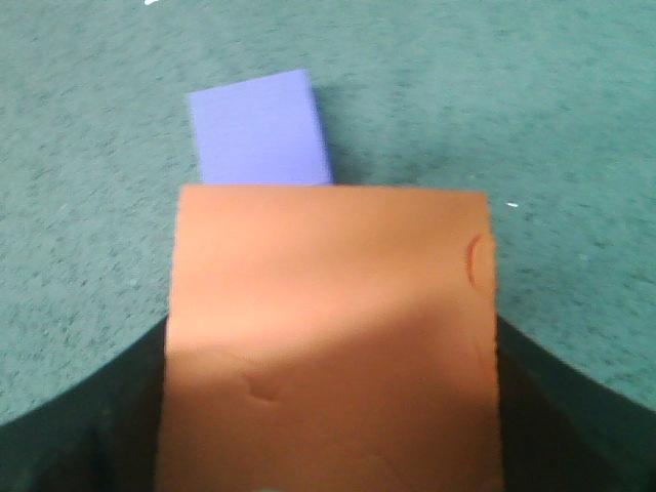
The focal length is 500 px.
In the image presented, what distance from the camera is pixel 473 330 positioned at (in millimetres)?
93

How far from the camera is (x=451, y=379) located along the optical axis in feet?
0.30

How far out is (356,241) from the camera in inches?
3.76

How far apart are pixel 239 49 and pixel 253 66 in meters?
0.02

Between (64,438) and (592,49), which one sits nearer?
(64,438)

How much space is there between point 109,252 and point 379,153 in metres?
0.17

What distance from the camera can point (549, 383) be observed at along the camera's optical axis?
8.1cm

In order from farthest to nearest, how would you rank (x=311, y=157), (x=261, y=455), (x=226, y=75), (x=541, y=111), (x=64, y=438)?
(x=226, y=75)
(x=541, y=111)
(x=311, y=157)
(x=261, y=455)
(x=64, y=438)

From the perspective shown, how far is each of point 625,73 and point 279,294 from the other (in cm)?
29.1

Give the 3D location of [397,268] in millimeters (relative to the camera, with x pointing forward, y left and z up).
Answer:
(94, -13, -8)

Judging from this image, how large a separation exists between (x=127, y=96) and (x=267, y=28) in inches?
3.99

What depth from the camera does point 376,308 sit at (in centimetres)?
9.3

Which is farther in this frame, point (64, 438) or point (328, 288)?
point (328, 288)

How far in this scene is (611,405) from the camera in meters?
0.07

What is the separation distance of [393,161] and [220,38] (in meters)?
0.14

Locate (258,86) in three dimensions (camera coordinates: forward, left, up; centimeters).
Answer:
(25.3, 3.5, 6.9)

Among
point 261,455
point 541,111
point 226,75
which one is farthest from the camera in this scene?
point 226,75

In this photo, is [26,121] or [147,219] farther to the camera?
[26,121]

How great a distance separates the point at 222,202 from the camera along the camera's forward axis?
0.10 meters

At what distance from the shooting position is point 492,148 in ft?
0.97

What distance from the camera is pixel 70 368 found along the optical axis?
11.50 inches

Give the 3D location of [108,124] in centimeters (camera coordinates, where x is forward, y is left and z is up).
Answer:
(32.6, 14.2, 6.4)

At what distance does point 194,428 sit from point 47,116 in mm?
311
